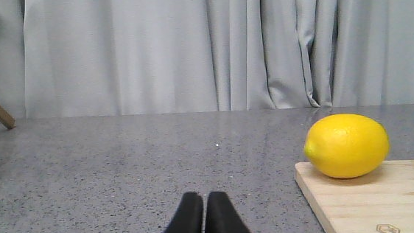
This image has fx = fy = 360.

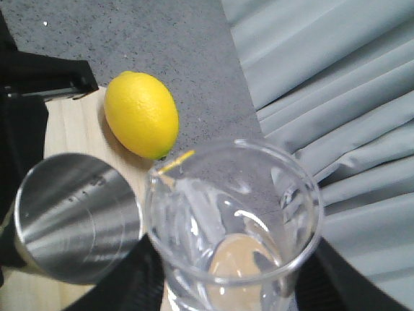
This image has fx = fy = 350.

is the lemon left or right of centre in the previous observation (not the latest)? Right
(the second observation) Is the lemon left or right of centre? Left
